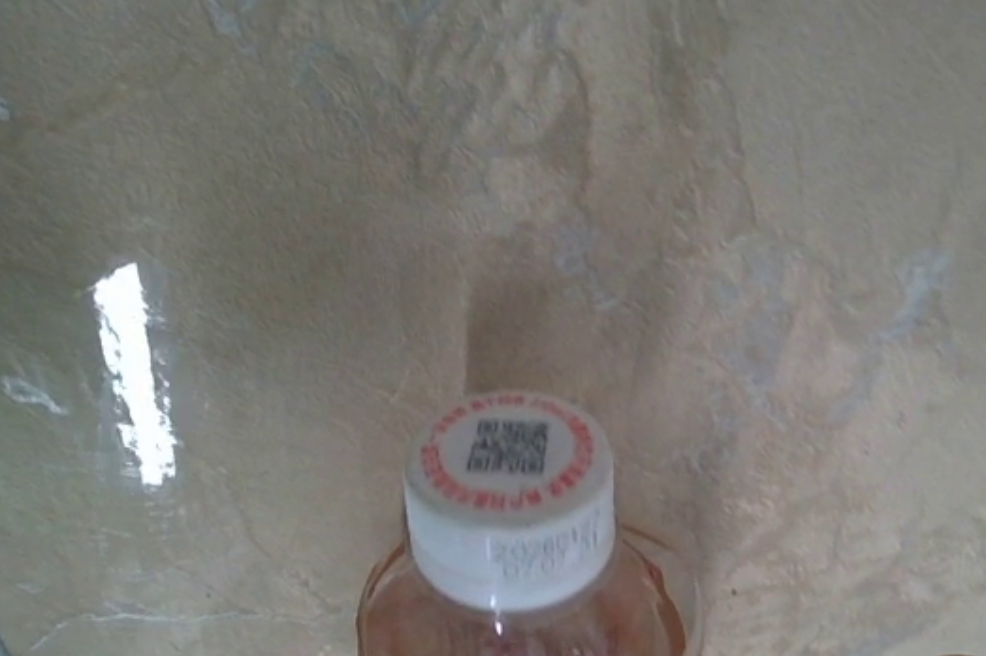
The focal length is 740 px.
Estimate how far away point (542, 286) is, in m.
0.119
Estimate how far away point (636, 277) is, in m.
0.121
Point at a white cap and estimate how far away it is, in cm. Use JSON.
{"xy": [508, 497], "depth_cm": 9.6}
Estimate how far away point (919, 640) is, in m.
0.214
